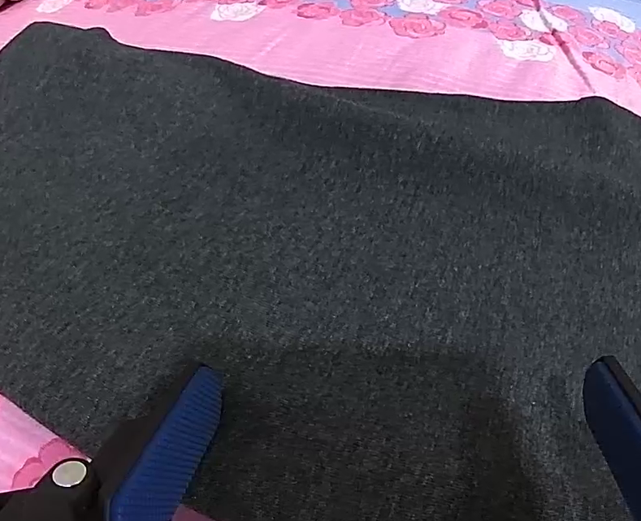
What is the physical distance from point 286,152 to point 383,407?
0.340 ft

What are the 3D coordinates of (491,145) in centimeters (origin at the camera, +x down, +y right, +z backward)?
(-4.5, 6.6, -18.5)

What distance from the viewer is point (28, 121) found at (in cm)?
18.4

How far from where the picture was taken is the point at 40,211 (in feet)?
0.52

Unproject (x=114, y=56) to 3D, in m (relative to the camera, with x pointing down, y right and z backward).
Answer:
(-0.093, -0.100, -0.209)

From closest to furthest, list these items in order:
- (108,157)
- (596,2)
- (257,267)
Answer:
(257,267)
(108,157)
(596,2)

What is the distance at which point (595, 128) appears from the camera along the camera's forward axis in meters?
0.19

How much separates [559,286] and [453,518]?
8.1 cm

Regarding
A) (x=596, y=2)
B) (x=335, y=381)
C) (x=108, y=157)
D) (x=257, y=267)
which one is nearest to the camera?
(x=335, y=381)

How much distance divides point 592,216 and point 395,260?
0.08m

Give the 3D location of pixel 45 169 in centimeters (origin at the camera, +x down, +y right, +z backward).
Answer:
(-3.3, -10.8, -17.1)

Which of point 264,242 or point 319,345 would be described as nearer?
point 319,345

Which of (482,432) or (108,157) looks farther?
(108,157)

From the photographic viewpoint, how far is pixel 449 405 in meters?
0.13

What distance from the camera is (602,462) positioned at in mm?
111

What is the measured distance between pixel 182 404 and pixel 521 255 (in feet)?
0.37

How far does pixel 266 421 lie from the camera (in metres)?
0.12

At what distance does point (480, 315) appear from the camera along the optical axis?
14.2cm

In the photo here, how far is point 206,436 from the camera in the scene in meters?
0.11

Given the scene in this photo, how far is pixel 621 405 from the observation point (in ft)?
0.28

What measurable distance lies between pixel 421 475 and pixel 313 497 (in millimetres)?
27

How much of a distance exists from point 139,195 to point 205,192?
0.02 meters

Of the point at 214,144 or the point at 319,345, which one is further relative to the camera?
the point at 214,144
